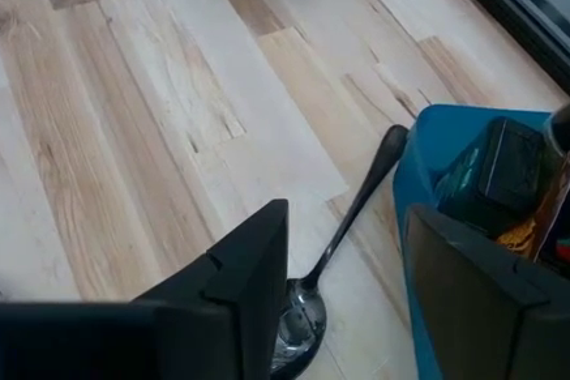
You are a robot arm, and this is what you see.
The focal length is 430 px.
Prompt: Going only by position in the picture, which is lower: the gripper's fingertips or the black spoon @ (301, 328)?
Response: the black spoon @ (301, 328)

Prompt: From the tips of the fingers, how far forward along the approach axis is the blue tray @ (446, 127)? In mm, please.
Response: about 159 mm

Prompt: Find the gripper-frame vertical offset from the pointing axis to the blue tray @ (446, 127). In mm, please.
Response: down by 26 mm

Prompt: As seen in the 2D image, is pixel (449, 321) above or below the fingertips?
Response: below

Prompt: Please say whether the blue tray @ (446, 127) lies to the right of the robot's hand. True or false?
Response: true

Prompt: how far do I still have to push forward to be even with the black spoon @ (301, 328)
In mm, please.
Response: about 82 mm

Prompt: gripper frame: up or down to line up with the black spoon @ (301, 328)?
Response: down

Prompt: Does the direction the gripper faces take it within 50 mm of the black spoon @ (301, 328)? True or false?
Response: false

